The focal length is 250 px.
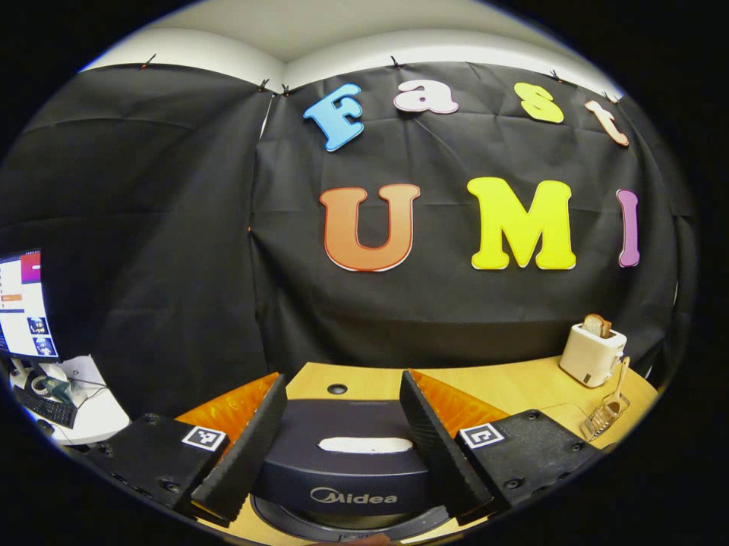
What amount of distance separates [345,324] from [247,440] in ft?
2.137

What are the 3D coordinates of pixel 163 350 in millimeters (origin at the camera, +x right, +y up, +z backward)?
(-637, -285, -531)

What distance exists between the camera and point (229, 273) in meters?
0.720

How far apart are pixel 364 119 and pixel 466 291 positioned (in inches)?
28.09

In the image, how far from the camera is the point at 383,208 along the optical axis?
67.6 centimetres

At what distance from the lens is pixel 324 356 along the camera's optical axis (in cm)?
75.7

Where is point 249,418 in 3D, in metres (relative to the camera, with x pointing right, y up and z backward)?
(-0.051, -0.077, -0.082)

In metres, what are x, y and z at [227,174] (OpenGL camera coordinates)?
(-0.479, 0.405, -0.687)

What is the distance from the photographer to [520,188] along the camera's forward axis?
52.4 cm

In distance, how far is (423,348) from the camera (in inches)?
26.01

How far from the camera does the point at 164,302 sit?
1.790 feet

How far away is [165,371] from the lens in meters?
0.525

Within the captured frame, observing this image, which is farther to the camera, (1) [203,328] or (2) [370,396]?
(1) [203,328]

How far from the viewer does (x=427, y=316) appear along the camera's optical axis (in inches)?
25.05

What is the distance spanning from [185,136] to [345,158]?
57.8cm

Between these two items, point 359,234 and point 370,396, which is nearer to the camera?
point 370,396

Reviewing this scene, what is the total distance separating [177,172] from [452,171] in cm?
84.9

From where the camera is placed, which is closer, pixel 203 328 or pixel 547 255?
pixel 547 255

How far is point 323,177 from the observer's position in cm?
74.2

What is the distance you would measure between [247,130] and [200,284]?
706 mm

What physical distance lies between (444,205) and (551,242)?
33.2 centimetres
